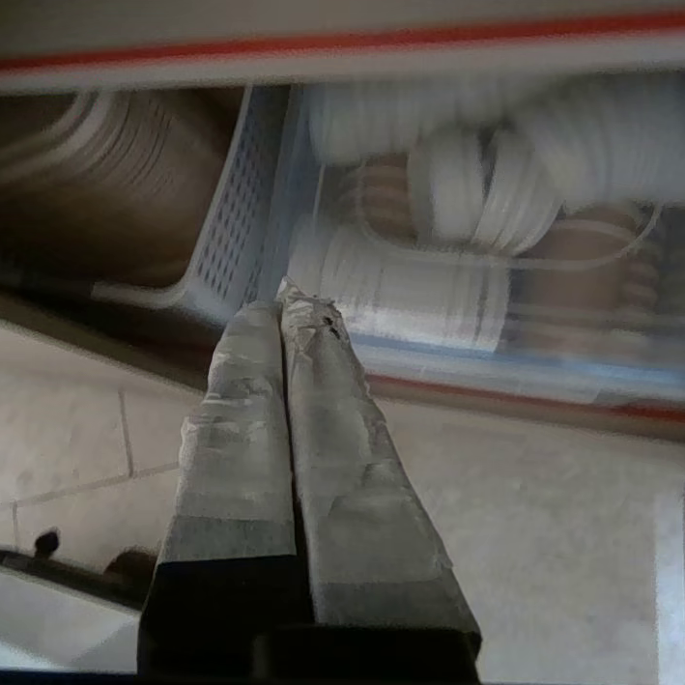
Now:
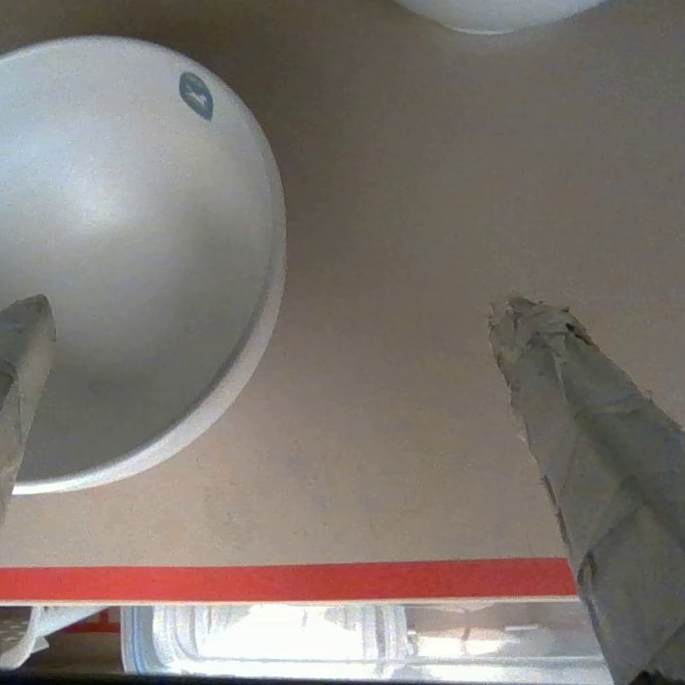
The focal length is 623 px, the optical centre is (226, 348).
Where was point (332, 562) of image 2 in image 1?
[460, 26]
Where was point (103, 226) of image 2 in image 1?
out of view
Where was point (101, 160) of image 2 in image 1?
out of view
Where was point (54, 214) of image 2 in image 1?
out of view
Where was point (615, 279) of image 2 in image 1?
out of view
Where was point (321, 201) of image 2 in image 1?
out of view
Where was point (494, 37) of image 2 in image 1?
out of view
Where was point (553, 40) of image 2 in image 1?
out of view
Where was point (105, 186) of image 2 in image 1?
out of view
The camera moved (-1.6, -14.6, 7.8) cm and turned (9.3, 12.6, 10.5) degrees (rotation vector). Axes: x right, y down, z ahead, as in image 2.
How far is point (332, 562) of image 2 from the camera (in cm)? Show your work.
Match in image 1: (460, 26)
Lens distortion: small
With the camera's turn undone = (460, 26) rotated by (-9.3, -12.6, -10.5) degrees = (258, 135)
Shift in y = 135 - 562 = -427 px
Pixels from centre = 135 - 348 = -213 px
Depth = (focal length * move down - pixels from centre * move ahead) / shift = (623 * (-14.6) - (-213) * 7.8) / (-427) = (-9095.8 - (-1661.4)) / (-427) = -7434.4 / (-427) = 17.4 cm
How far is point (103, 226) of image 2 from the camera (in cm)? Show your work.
Match in image 1: out of view, so can't triangulate
Depth by eye: about 18.8 cm
